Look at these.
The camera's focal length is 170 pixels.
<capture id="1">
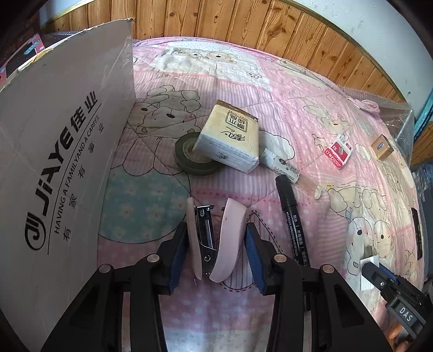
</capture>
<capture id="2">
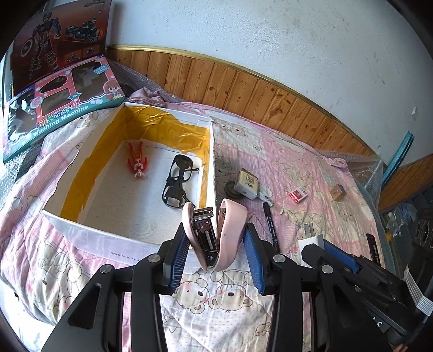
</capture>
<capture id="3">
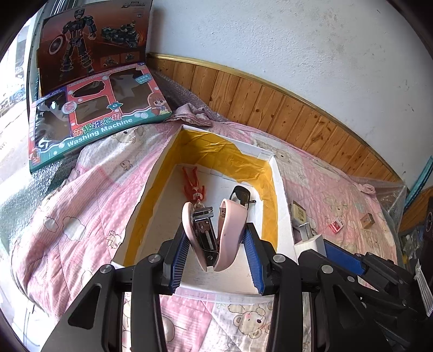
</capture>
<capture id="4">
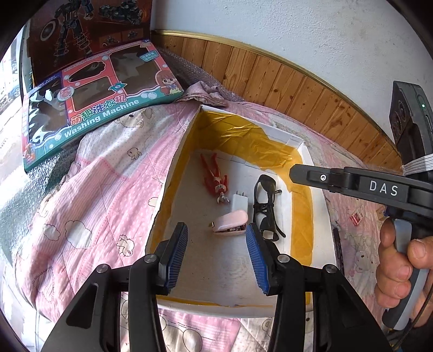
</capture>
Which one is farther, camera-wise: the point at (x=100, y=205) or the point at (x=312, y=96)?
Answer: the point at (x=312, y=96)
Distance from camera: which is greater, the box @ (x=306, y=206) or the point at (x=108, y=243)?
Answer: the box @ (x=306, y=206)
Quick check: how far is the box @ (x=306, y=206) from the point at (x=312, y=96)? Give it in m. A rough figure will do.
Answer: roughly 0.49 m
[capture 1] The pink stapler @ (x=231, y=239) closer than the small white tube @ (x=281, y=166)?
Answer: yes
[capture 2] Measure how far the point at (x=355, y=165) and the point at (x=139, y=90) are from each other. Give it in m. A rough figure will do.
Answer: roughly 1.23 m
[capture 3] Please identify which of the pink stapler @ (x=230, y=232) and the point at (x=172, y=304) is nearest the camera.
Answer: the pink stapler @ (x=230, y=232)
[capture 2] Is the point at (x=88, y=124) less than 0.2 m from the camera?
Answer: no
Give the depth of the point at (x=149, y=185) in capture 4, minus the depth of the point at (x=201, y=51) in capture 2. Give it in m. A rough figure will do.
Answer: -0.20 m
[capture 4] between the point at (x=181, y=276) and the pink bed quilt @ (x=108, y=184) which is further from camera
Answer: the pink bed quilt @ (x=108, y=184)
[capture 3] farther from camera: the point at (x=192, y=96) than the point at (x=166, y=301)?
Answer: yes
